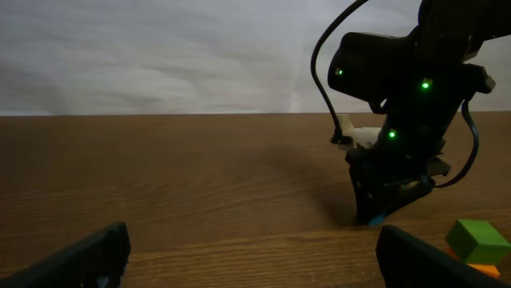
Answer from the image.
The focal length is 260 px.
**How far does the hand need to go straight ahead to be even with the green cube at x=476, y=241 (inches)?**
Roughly 3.7 inches ahead of the tips.

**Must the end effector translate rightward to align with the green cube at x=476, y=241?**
Yes

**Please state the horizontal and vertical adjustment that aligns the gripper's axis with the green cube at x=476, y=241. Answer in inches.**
It's 7.5 inches to the right and 3.8 inches down.

